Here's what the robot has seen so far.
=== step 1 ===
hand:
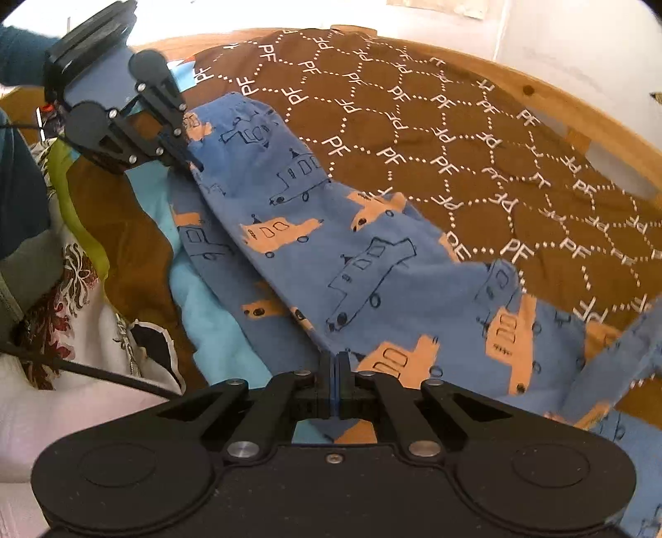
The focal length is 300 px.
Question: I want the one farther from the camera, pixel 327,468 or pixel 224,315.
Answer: pixel 224,315

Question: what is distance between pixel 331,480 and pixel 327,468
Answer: 0.4 centimeters

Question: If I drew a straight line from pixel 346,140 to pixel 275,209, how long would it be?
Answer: 15.6 centimeters

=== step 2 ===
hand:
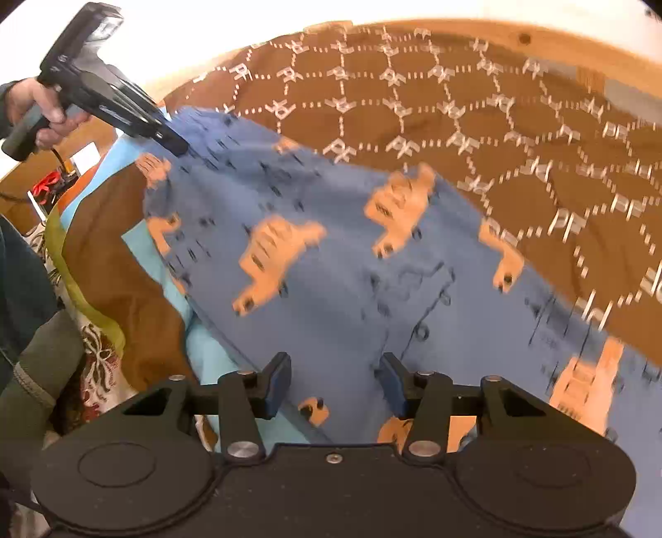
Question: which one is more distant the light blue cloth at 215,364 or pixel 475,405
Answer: the light blue cloth at 215,364

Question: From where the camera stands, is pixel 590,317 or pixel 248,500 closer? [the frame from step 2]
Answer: pixel 248,500

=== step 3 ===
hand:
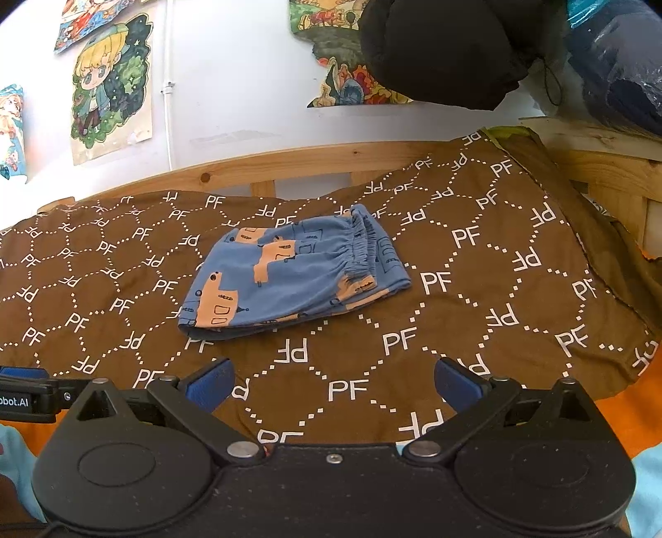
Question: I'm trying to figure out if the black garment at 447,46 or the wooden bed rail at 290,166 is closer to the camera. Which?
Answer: the black garment

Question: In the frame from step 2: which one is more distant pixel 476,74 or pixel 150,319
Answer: pixel 476,74

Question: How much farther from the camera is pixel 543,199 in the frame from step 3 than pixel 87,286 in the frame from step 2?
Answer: 6.1 centimeters

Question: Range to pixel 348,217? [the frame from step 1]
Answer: 27.1 centimeters

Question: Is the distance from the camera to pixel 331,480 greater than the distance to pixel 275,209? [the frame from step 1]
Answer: no

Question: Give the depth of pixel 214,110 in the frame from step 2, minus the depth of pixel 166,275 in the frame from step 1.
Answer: 10.2 centimeters

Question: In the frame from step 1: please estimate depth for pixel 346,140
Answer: 36.8 centimeters

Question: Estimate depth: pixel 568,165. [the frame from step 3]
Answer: 39.7 centimeters

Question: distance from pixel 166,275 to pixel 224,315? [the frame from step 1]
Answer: 6.6 centimeters

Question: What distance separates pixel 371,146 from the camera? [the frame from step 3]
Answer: 53.3 centimeters

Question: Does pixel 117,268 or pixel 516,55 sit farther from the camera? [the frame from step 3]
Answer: pixel 117,268

